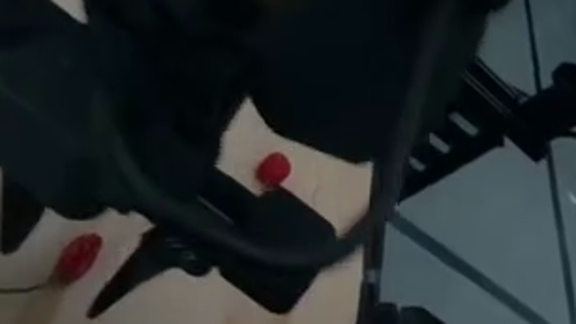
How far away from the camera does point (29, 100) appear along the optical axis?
186mm

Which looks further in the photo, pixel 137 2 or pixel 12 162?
pixel 137 2

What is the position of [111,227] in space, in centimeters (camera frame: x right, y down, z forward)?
(-10.1, 3.9, 35.9)

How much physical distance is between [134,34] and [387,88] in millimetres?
97

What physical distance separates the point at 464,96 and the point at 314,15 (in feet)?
2.11

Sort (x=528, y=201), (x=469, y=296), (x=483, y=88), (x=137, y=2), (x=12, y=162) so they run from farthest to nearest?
(x=528, y=201) > (x=469, y=296) > (x=483, y=88) > (x=137, y=2) > (x=12, y=162)

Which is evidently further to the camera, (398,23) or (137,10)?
(137,10)

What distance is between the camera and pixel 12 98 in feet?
0.61

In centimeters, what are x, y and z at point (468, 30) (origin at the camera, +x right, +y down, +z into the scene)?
(5.1, -3.7, 17.3)

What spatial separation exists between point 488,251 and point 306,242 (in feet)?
7.93

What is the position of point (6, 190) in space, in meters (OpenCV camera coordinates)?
(-0.123, 0.013, 0.278)

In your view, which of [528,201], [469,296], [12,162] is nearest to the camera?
[12,162]

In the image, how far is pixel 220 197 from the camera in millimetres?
247

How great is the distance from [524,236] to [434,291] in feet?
2.87

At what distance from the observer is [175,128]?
20.5 centimetres

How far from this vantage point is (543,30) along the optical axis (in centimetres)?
449.7

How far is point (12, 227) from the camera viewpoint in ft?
0.93

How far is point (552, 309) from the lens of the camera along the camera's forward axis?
2568mm

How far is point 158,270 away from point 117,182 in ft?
0.29

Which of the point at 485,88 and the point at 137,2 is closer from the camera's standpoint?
the point at 137,2

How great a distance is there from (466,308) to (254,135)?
191.5 centimetres

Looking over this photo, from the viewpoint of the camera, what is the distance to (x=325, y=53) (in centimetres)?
16.4

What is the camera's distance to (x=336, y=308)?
1.429 ft
